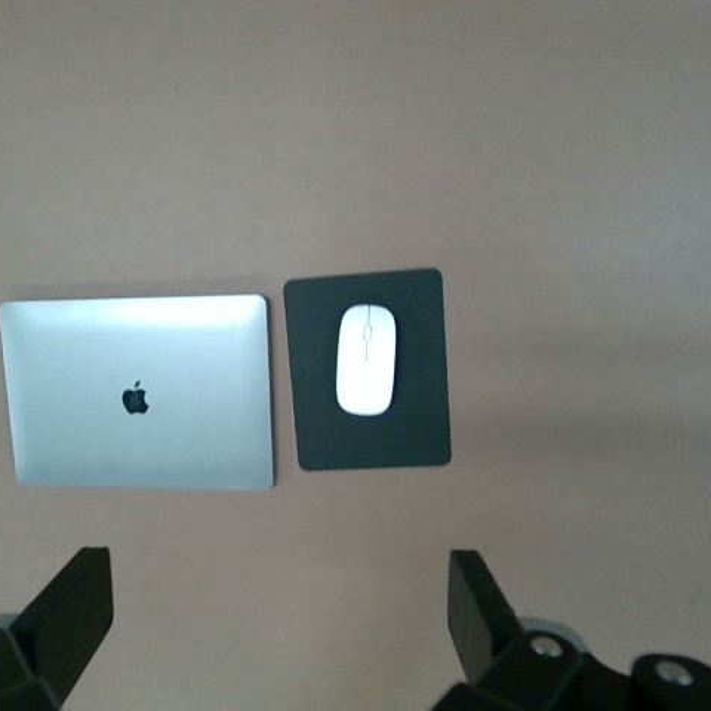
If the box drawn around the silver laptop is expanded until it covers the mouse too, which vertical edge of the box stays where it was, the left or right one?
left

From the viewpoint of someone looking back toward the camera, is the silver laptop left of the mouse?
no

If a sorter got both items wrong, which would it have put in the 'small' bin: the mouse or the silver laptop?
the silver laptop

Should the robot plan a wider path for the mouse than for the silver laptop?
no

